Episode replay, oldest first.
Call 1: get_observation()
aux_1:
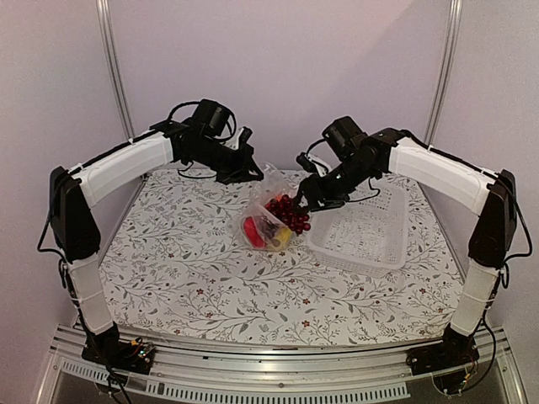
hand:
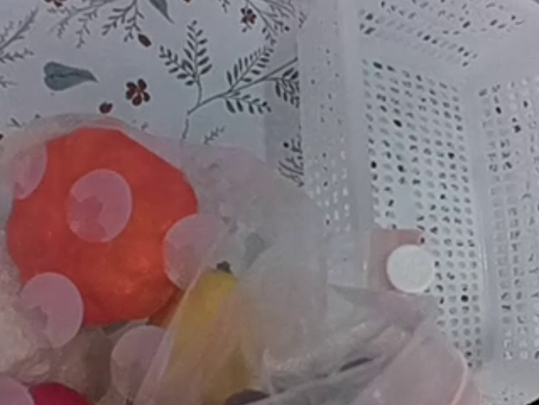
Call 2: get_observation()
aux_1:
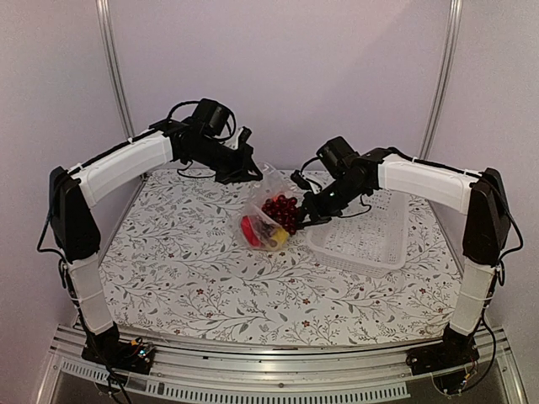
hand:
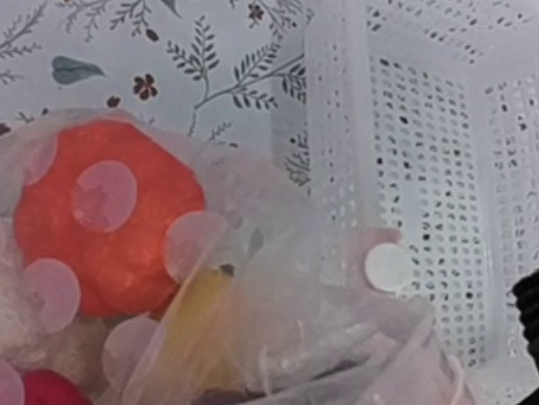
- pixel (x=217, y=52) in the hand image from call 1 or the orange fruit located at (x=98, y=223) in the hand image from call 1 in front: The orange fruit located at (x=98, y=223) in the hand image from call 1.
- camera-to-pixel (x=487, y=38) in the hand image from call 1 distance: 0.461 metres.
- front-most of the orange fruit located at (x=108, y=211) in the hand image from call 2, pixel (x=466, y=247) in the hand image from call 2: The orange fruit located at (x=108, y=211) in the hand image from call 2.
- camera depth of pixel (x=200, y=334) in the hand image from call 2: 0.194 metres.
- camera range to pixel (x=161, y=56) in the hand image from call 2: 0.355 metres.
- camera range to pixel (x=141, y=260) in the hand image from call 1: 0.205 metres.
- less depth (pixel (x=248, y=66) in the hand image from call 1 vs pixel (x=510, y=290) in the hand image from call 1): Pixel (x=248, y=66) in the hand image from call 1.
